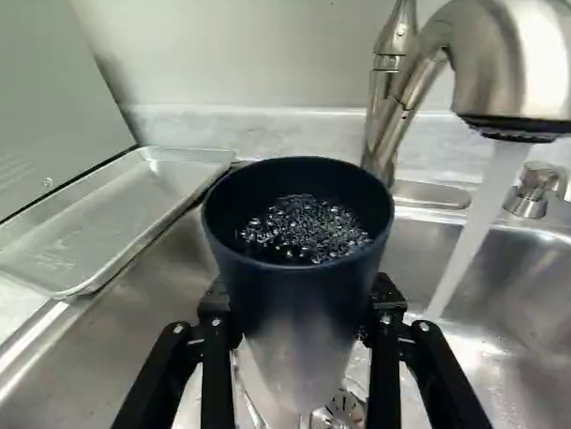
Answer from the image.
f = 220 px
which one closer to camera, the point at (377, 60) or the point at (282, 115)?
The point at (377, 60).
Estimate how far from the lens the sink at pixel (132, 322) is. [centimeters] Roughly is fine.
~27 centimetres.
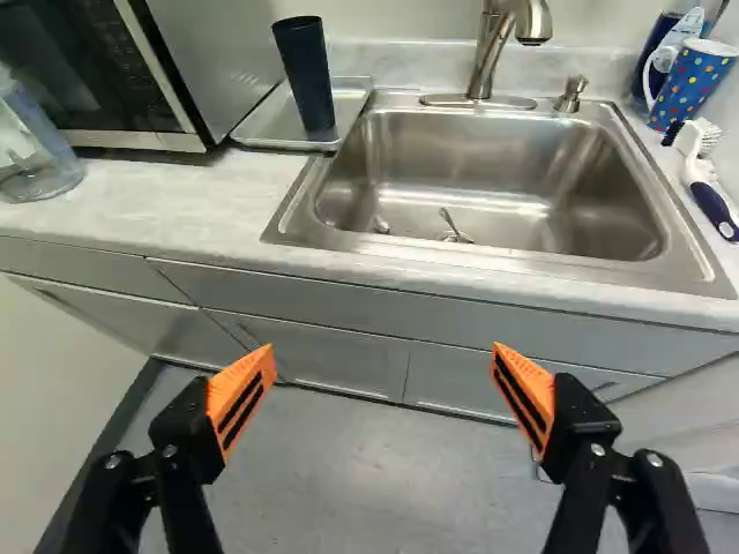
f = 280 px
which one closer to camera, the microwave at pixel (105, 58) or the small pump at pixel (572, 94)?
The microwave.
Estimate how far from the lens the counter at pixel (207, 207) is. [centimeters] Roughly is fine.
~46 centimetres.
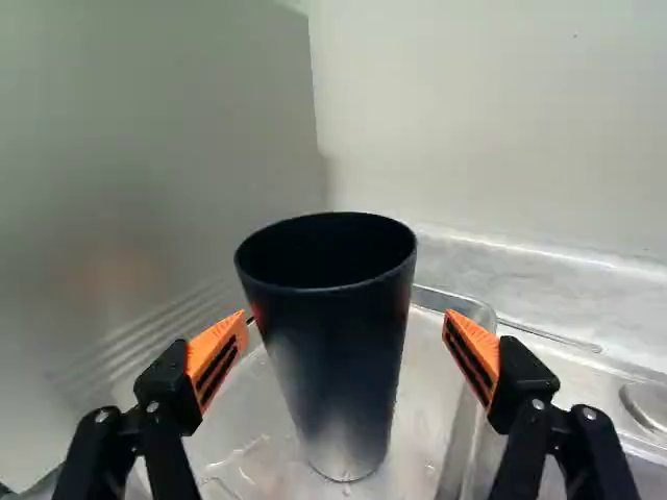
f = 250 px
which one closer to camera, the dark cup at pixel (340, 353) or the pale tray at pixel (478, 308)?
The dark cup.
Estimate how far from the lens the point at (143, 49) is. [centimeters] Roughly is fine.
~15 centimetres.
